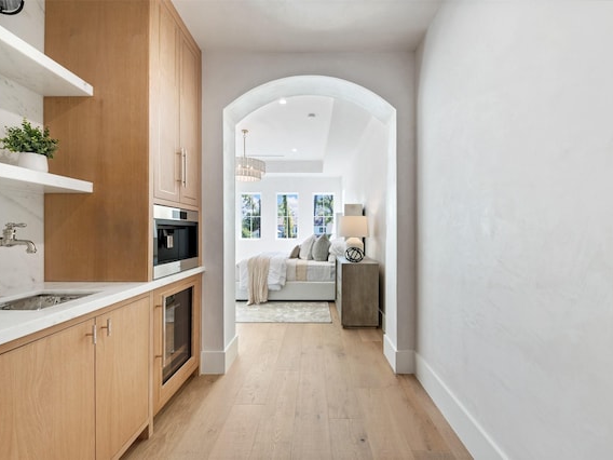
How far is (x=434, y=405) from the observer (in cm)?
222

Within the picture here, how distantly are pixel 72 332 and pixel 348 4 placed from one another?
7.74 ft

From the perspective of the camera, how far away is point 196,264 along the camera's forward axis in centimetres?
267

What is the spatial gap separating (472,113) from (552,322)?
1.10 m

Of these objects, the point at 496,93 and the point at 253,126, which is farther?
the point at 253,126

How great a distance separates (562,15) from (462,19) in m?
0.91

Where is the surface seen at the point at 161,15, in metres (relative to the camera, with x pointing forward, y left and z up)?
(2.08, 0.89, 1.31)

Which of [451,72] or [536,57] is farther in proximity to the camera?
[451,72]

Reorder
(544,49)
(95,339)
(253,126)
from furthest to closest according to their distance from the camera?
(253,126) → (95,339) → (544,49)

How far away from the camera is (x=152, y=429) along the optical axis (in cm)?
194

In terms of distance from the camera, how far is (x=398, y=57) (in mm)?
2770

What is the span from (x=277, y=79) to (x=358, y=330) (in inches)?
110

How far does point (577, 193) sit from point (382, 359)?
7.88 ft

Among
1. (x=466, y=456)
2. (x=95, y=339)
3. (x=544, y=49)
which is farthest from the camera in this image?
(x=466, y=456)

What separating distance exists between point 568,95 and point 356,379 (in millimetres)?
2275

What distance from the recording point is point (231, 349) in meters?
2.92

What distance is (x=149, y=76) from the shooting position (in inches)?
75.8

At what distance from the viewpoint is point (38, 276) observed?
6.01 feet

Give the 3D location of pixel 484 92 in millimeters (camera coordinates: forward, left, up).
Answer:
(1616, -857, 664)

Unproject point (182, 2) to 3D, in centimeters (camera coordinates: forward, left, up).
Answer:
(221, 80, 147)

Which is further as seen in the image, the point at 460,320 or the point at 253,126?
the point at 253,126

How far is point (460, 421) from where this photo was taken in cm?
184

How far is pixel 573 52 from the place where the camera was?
1038mm
